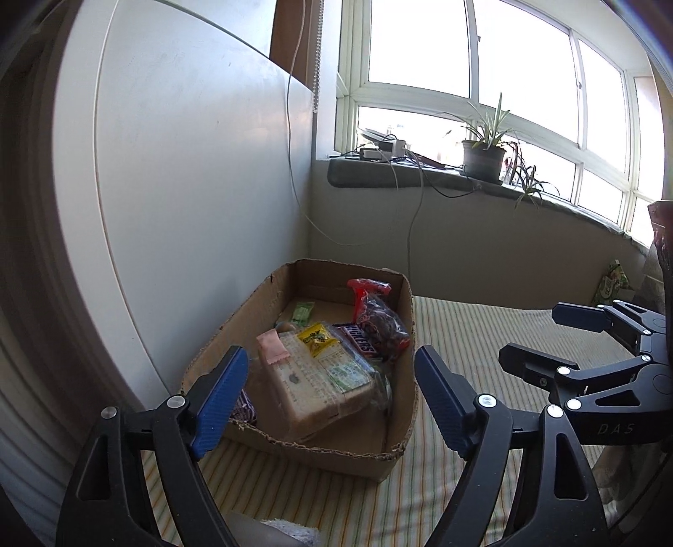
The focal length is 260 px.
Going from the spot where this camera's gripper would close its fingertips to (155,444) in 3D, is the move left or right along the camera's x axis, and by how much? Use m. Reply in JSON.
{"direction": "left", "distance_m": 0.051}

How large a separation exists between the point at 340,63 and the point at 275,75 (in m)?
1.061

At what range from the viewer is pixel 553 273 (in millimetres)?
644

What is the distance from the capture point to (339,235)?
735 mm

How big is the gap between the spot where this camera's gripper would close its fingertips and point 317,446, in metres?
0.114

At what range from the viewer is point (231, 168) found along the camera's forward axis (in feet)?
0.974

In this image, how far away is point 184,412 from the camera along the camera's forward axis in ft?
0.223

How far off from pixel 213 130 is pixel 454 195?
607mm

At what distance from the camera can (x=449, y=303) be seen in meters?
0.392

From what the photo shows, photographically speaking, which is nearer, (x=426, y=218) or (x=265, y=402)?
(x=265, y=402)

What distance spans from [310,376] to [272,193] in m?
0.350

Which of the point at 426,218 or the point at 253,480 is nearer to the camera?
the point at 253,480

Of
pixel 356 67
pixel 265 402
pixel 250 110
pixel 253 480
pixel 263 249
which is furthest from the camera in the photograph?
pixel 356 67

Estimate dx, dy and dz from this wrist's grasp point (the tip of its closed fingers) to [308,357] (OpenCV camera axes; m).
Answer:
(-0.021, 0.036, 0.095)

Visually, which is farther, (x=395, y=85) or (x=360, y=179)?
(x=395, y=85)

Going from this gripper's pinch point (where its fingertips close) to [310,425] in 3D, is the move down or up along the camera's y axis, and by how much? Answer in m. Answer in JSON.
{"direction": "down", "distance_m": 0.075}

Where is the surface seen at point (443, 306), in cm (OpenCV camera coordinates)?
(17.6, 4.3, 38.1)

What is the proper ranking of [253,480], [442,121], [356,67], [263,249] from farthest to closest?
[442,121], [356,67], [263,249], [253,480]

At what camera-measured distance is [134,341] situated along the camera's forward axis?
0.545 feet

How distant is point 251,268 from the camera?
1.341 ft

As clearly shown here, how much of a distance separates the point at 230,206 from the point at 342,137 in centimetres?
113.2

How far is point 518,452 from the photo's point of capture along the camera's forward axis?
0.155 metres

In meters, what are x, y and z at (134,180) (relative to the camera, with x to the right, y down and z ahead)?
(-0.156, -0.078, 0.150)

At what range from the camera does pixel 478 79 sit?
3.115ft

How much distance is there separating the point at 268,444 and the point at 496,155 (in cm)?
81.1

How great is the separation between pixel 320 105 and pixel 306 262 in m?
0.529

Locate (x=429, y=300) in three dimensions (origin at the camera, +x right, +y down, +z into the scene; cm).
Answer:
(16.0, 3.4, 40.0)
